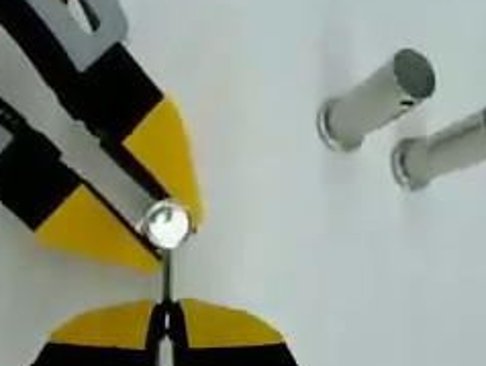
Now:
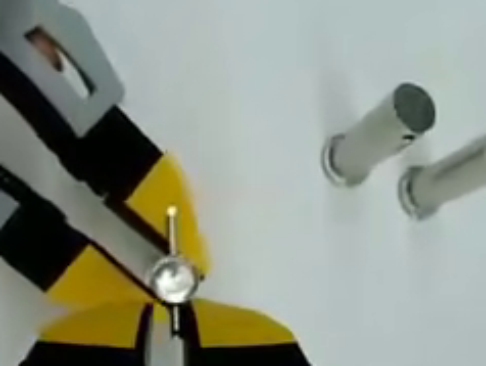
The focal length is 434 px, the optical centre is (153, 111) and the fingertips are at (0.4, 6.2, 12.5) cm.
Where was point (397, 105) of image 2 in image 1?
[396, 71]
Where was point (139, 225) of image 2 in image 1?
[135, 169]
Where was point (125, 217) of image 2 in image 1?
[121, 160]
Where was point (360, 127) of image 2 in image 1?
[357, 92]
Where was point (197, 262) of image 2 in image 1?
[191, 209]
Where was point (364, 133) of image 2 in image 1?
[361, 98]
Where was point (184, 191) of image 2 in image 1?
[183, 135]
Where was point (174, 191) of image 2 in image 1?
[172, 134]
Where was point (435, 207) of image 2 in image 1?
[427, 181]
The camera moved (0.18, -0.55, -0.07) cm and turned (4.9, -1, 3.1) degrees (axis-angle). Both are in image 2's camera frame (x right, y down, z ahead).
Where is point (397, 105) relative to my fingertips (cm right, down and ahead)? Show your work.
In image 1: (396, 71)
Lens distortion: too large to triangulate
Estimated depth ≈ 13.1 cm
Right of the camera ≈ 8.3 cm
Down from the camera ≈ -0.2 cm
From the fingertips = (right, down, depth) − fingertips = (8.3, -0.2, 13.1) − (0.4, 6.2, 12.5) = (7.9, -6.4, 0.6) cm
Between the fingers? no
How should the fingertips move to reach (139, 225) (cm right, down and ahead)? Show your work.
In image 1: (135, 169)
Lens distortion: too large to triangulate
Estimated depth ≈ 13.3 cm
Right of the camera = (x − centre x) × depth / focal length = (139 − 153) × 13.3 / 434 = -0.4 cm
Down from the camera = (y − centre y) × depth / focal length = (225 − 111) × 13.3 / 434 = 3.5 cm
From the fingertips = (right, down, depth) − fingertips = (-0.4, 3.5, 13.3) − (0.4, 6.2, 12.5) = (-0.8, -2.7, 0.8) cm
Between the fingers? no
